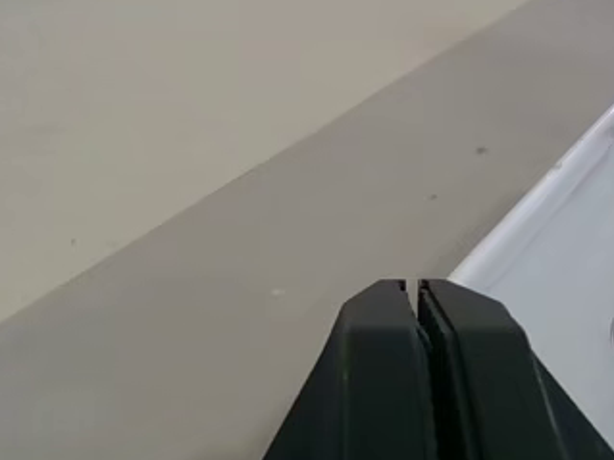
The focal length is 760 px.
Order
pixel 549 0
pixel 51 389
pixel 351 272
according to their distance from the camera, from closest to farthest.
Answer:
pixel 51 389 → pixel 351 272 → pixel 549 0

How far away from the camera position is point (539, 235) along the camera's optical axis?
135mm

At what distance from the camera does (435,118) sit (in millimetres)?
368

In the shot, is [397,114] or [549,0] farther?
[549,0]

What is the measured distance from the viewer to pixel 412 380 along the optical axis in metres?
0.07

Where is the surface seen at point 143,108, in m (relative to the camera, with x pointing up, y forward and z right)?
(0.056, 0.360, -0.075)

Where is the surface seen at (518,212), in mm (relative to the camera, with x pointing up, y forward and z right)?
(3, 132, 37)

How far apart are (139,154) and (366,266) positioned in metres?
0.12

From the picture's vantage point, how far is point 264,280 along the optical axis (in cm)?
25.1

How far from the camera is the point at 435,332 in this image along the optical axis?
3.10 inches

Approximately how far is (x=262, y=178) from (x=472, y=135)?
0.11 meters

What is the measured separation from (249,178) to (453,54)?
189mm

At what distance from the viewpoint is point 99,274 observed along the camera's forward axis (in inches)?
9.79

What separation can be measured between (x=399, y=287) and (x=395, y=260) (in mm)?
171

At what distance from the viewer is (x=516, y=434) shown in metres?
0.06

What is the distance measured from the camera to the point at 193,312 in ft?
0.77

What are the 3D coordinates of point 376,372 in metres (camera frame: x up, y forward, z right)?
(-0.013, 0.071, 0.007)

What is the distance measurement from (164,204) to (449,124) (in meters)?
0.15

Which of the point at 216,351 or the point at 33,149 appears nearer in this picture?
the point at 216,351

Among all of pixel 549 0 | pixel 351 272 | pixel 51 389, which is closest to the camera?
pixel 51 389

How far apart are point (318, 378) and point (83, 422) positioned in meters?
0.14

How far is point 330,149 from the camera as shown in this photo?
1.095ft
